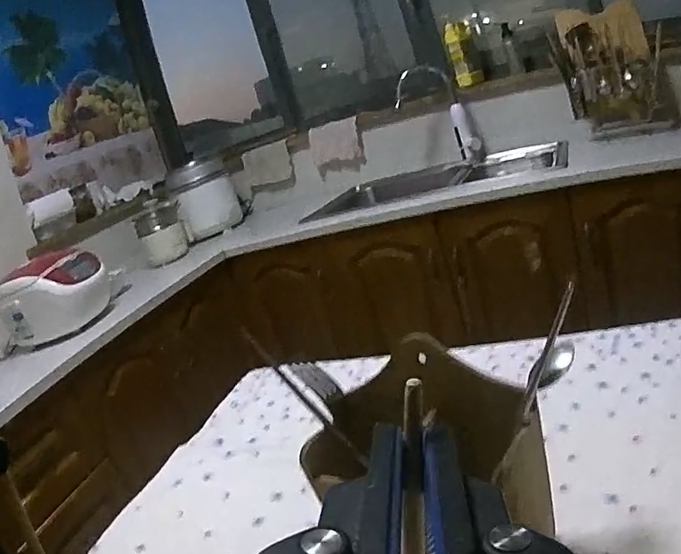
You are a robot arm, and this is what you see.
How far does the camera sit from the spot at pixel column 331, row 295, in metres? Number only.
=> 1.606
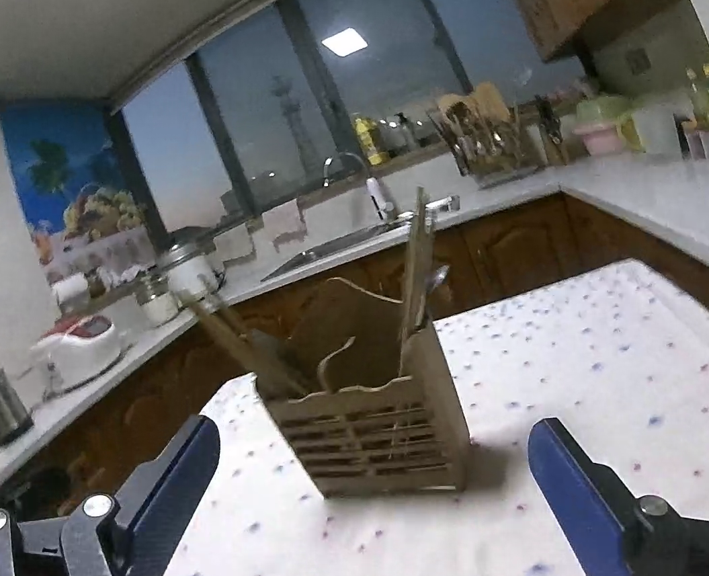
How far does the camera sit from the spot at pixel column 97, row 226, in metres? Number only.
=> 1.996
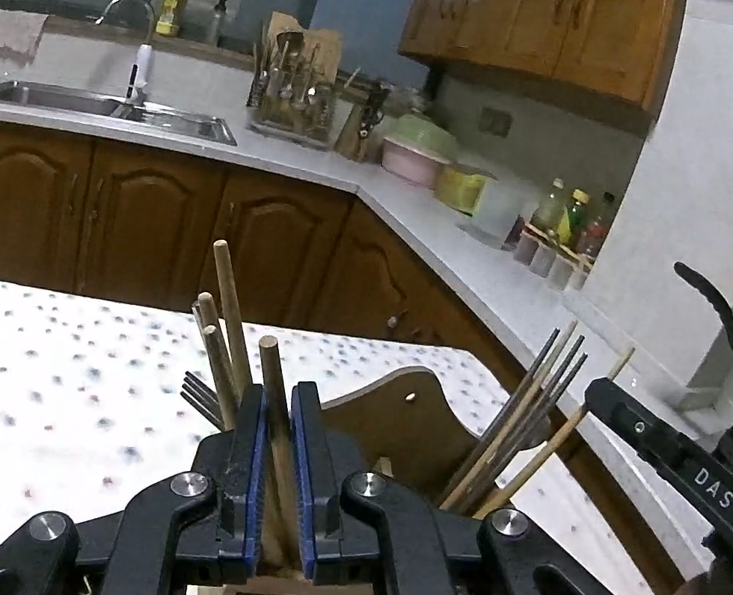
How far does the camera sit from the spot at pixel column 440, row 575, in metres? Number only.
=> 0.064
